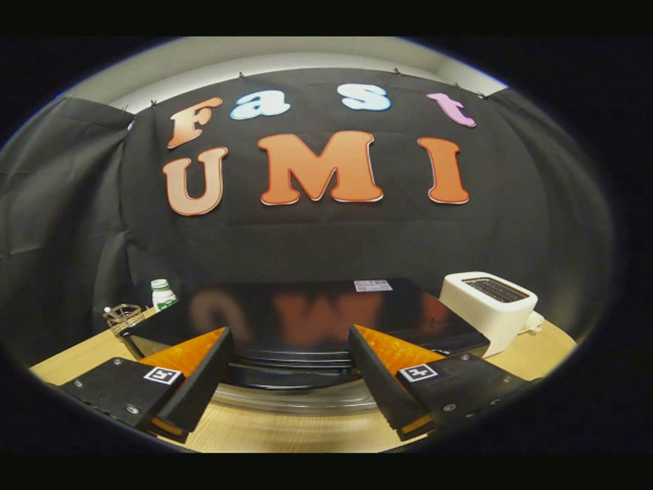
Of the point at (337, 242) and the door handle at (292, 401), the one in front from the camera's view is the door handle at (292, 401).
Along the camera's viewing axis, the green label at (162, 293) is 350 millimetres out.
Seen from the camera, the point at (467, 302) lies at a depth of 356 millimetres.
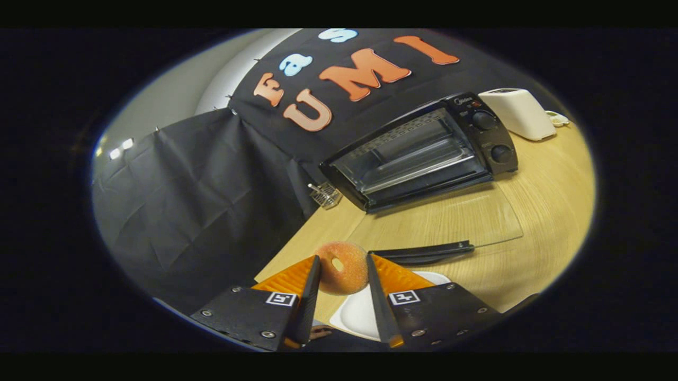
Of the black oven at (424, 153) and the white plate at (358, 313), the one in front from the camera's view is the white plate.
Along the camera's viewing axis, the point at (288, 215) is 1124 millimetres out.
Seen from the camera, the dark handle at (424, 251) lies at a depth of 199 millimetres.
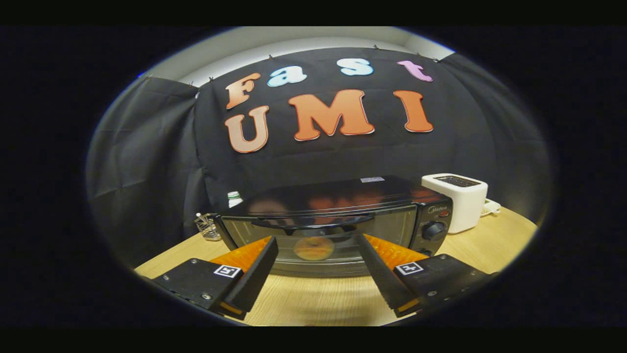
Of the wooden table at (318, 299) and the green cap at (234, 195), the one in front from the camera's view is the wooden table.
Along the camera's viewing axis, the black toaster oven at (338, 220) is 183 millimetres out.
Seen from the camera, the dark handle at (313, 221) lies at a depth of 187 millimetres.
